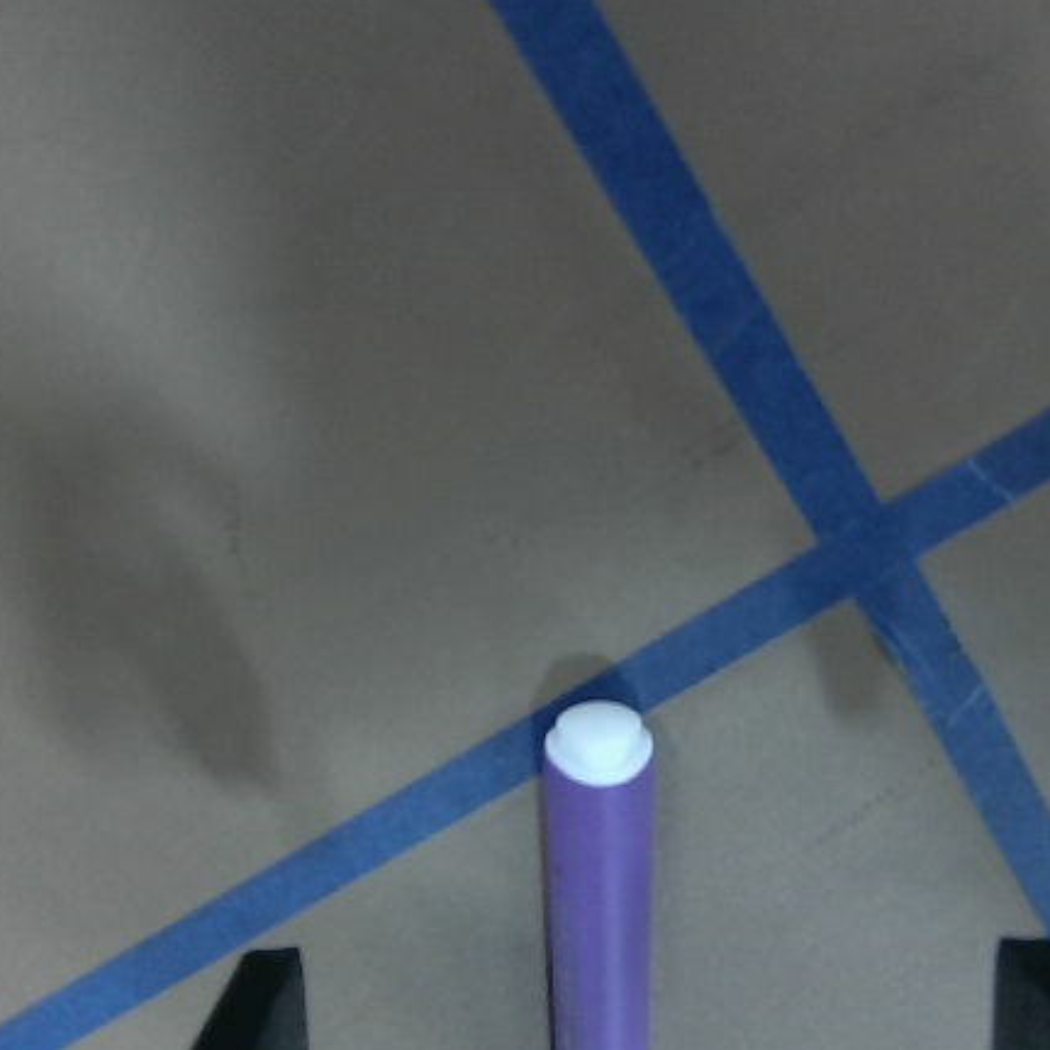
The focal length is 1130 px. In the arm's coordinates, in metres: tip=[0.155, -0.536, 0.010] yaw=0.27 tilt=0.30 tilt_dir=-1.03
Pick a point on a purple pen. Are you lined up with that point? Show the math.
Purple pen: at (600, 775)
Spot straight below the gripper: (633, 925)
Gap right in the picture ≈ -0.005 m
Gap up in the picture ≈ 0.028 m
Picture right, in the arm's axes = (cos(yaw), sin(yaw)) = (cos(0.27), sin(0.27)) = (0.964, 0.267)
Picture up, in the arm's axes = (-sin(yaw), cos(yaw)) = (-0.267, 0.964)
Move = gap right × picture right + gap up × picture up = -0.005 × (0.964, 0.267) + 0.028 × (-0.267, 0.964) = (-0.012, 0.026) m
Target = tip + move = (0.155, -0.536) + (-0.012, 0.026) = (0.143, -0.510) m
Distance to move = √((-0.012)² + 0.026²) = 0.029 m
Lined up (within 0.02 m)? 0.029 ≥ 0.02, so no
